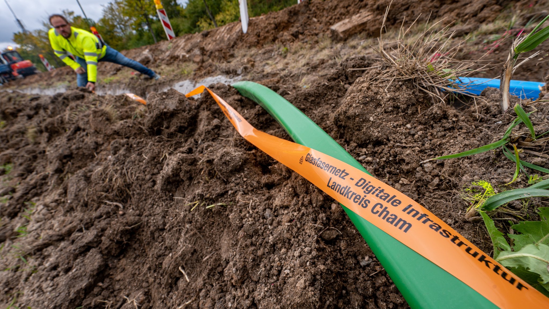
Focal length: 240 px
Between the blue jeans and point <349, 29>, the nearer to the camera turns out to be point <349, 29>.
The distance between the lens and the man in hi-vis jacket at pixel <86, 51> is 2.16 meters.
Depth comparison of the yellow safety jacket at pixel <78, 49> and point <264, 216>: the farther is the yellow safety jacket at pixel <78, 49>.
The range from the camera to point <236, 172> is 0.90 meters.
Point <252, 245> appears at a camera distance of 0.75 meters.
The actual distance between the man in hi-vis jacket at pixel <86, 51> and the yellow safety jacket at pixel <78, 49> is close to 0.20 meters.
